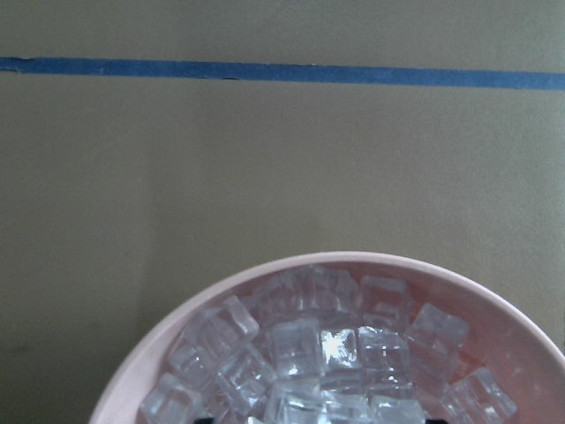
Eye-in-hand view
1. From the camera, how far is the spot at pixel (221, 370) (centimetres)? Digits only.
18.9
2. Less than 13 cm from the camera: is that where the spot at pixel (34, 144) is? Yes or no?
no
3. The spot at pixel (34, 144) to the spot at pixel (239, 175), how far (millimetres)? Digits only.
126
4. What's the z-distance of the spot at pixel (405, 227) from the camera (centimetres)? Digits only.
24.7
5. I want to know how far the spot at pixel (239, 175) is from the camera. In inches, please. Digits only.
9.7
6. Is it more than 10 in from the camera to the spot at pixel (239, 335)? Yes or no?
no
